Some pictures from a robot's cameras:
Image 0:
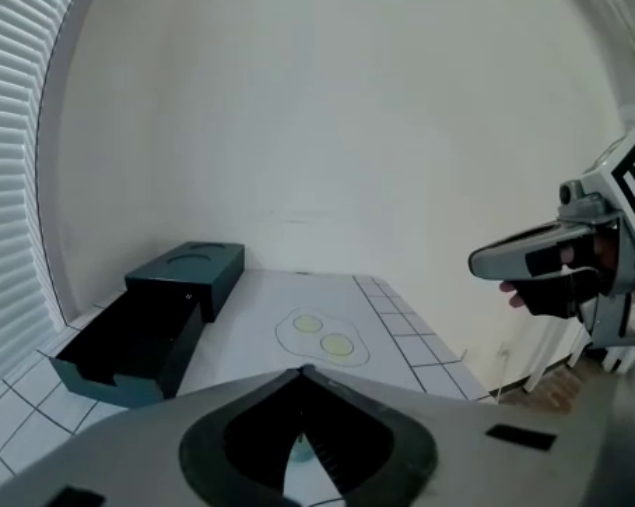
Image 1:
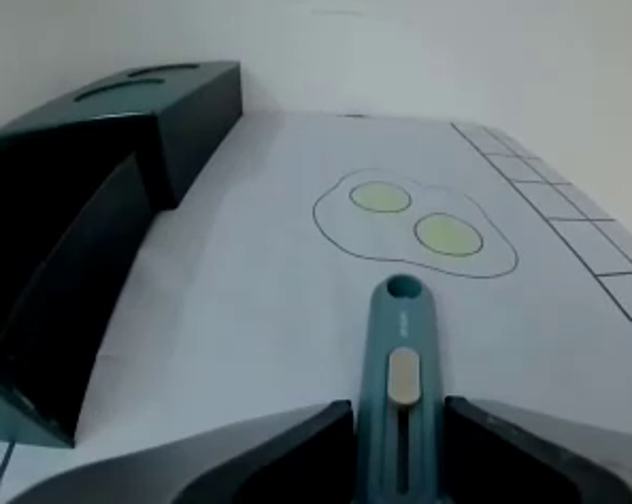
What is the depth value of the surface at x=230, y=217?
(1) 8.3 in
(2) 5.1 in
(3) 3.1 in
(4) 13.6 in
(1) 8.3 in

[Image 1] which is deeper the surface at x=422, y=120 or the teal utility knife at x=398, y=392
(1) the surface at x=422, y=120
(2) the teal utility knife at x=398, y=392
(1) the surface at x=422, y=120

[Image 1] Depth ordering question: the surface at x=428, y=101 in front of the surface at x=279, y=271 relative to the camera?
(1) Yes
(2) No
(2) No

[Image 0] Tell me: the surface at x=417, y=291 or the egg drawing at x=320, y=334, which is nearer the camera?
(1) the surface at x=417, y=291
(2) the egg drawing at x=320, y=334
(2) the egg drawing at x=320, y=334

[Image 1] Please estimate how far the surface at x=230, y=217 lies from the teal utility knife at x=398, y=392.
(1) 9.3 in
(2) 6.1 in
(2) 6.1 in

